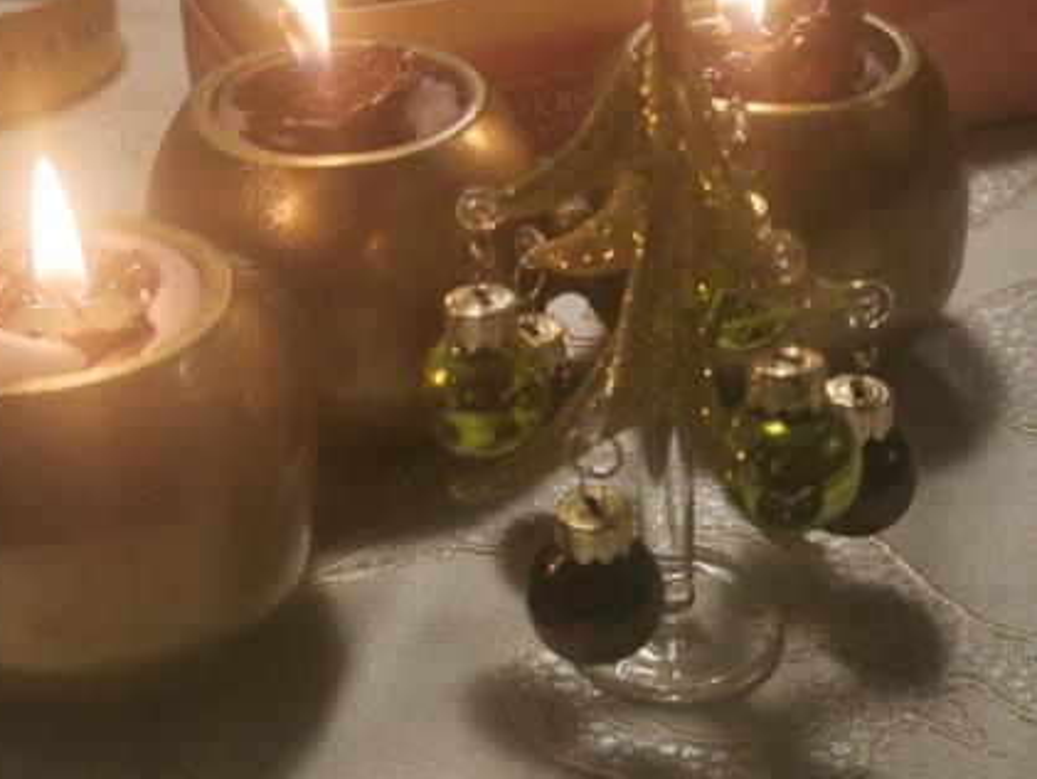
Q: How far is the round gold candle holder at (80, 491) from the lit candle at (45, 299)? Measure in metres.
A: 0.05 m
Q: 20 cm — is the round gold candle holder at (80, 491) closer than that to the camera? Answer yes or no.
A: no
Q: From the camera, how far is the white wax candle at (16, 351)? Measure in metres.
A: 0.51 m
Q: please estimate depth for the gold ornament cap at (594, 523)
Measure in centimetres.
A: 50 cm
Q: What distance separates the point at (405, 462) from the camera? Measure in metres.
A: 0.61 m
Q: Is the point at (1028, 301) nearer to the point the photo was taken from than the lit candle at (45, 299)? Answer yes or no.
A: no
